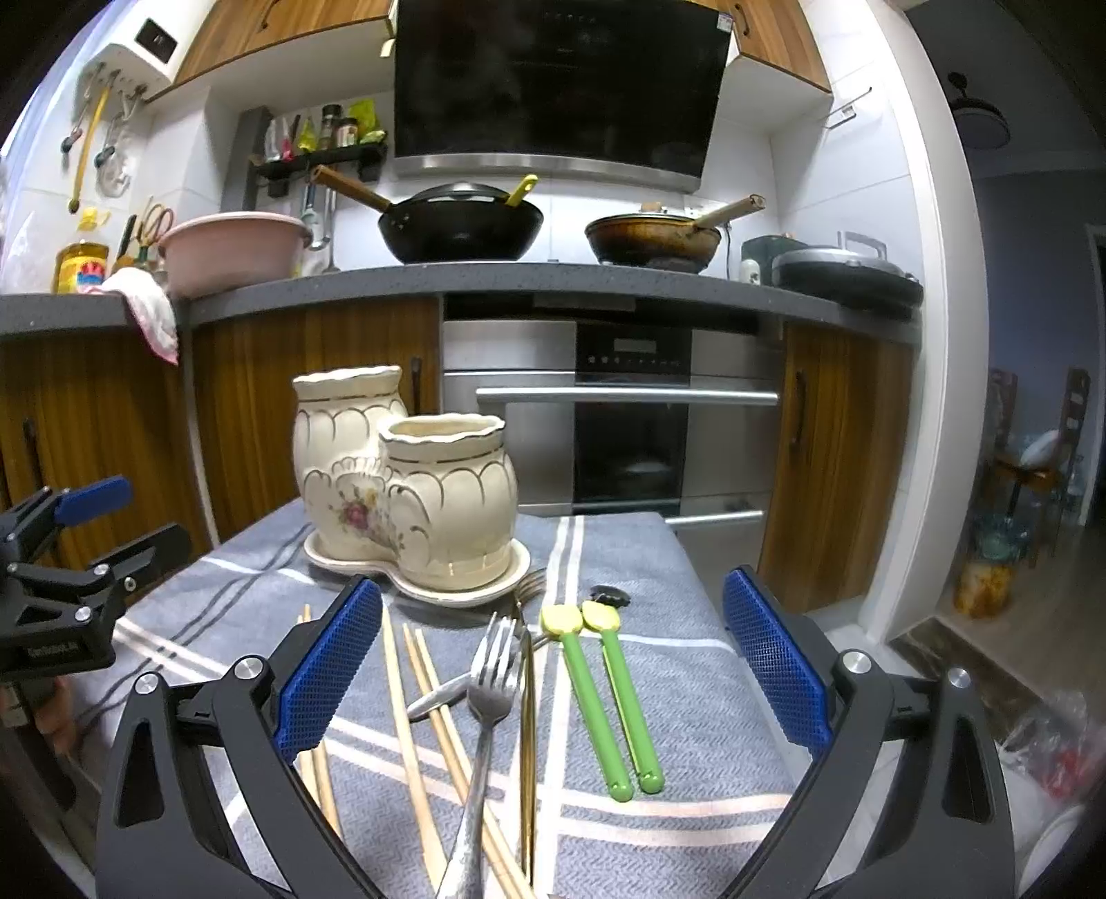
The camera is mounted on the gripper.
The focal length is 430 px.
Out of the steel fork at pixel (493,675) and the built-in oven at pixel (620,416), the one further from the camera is the built-in oven.
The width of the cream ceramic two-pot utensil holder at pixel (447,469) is 8 cm.
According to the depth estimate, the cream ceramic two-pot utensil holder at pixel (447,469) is 23 cm from the camera.
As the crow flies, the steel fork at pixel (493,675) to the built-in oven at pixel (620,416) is 51 cm.
